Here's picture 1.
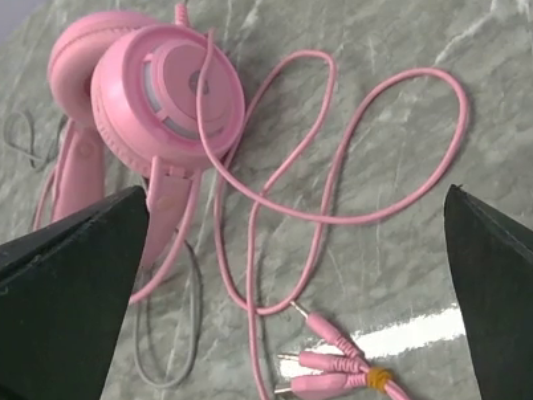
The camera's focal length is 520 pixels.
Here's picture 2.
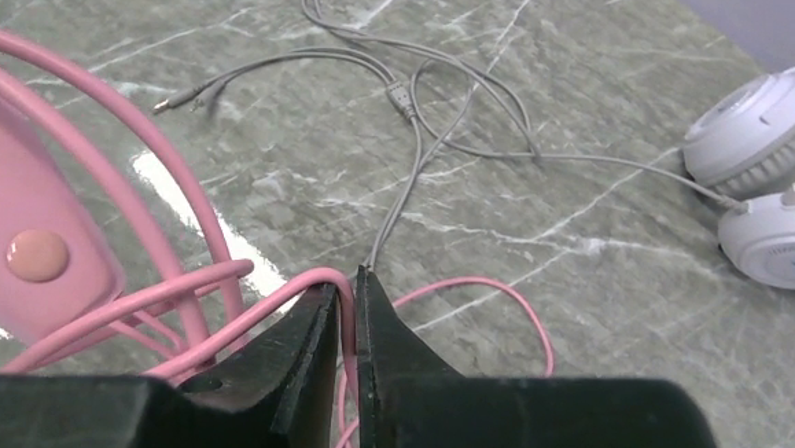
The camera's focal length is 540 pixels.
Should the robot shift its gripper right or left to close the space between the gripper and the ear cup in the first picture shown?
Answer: left
